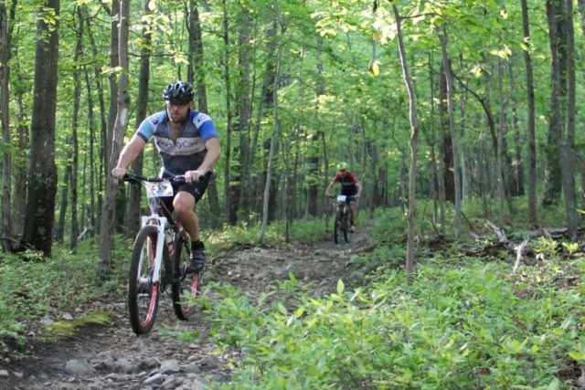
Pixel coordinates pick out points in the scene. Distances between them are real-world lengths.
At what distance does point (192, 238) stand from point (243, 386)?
403 cm

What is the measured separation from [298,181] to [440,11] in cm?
3412

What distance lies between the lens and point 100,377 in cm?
457

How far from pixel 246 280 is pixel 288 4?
6878 millimetres

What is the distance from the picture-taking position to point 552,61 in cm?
977

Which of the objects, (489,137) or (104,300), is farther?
(489,137)

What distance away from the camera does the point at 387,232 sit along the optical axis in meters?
15.7

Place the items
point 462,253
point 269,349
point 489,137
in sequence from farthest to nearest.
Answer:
point 489,137
point 462,253
point 269,349

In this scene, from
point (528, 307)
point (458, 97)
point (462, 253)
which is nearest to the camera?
point (528, 307)

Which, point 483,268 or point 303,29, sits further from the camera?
point 303,29

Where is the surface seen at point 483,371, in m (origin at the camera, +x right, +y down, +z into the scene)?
(1.12, 1.04, 3.59)

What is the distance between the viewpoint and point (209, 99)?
26.3 m

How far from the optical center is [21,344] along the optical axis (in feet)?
16.3

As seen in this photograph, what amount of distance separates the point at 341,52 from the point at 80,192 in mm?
22884

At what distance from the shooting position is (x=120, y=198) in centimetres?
1766

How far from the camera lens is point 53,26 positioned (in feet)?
34.6

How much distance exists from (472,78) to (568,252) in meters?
7.17

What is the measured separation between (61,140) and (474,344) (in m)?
24.4

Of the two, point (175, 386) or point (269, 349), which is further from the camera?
point (175, 386)

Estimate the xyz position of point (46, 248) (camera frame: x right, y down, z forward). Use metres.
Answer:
(-4.29, 0.94, 10.62)

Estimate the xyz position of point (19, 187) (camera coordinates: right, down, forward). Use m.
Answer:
(-8.09, -0.22, 18.08)

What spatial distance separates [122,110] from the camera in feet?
25.2

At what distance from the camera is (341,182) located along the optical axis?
16.6 metres
